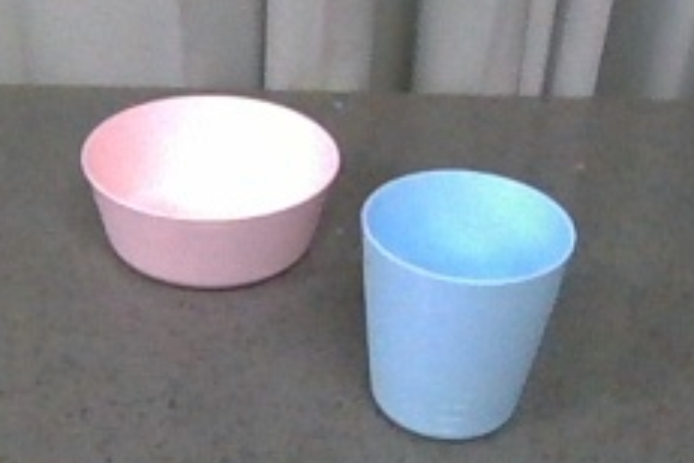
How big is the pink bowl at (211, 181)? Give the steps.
Actual span: about 11.2 cm
Opposite edges: (94, 192), (325, 192)
Span in the image = 325 - 94 = 231 px
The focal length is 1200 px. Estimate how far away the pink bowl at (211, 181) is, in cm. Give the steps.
Distance = focal length * actual span / span in the image = 1200 * 11.2 / 231 = 58.2 cm
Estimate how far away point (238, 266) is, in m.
0.543
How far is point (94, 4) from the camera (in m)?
0.728
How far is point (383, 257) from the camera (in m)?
0.425
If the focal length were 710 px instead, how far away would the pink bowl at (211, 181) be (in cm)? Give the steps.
Distance = focal length * actual span / span in the image = 710 * 11.2 / 231 = 34.4 cm
